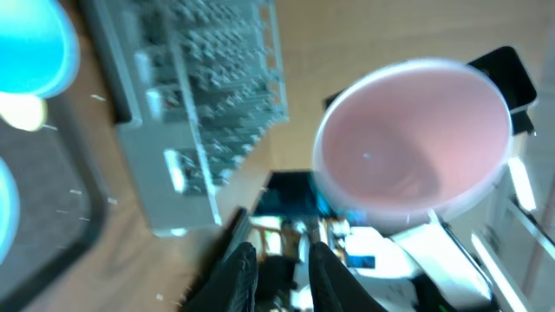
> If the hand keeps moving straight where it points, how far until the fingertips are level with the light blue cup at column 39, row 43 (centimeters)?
12.5
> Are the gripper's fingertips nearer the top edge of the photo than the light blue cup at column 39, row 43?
no
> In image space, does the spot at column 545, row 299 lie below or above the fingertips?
below
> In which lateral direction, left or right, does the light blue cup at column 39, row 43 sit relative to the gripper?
left
